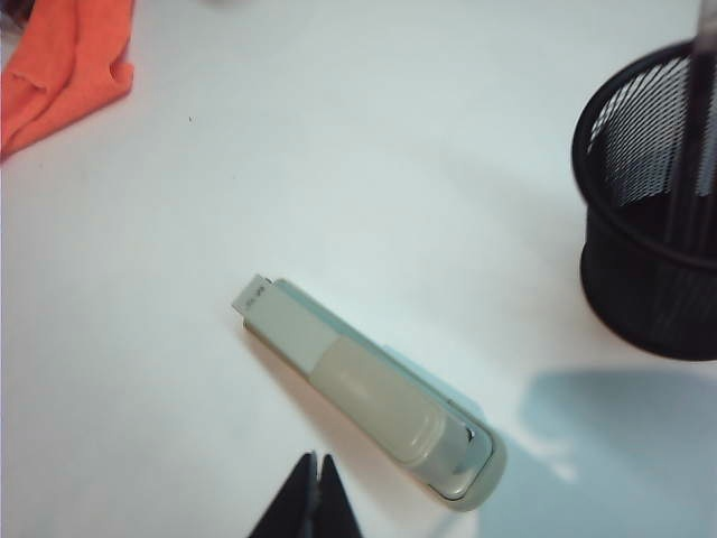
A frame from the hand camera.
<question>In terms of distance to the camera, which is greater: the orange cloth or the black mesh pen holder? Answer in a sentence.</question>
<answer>Between the orange cloth and the black mesh pen holder, the greater distance from the camera belongs to the orange cloth.</answer>
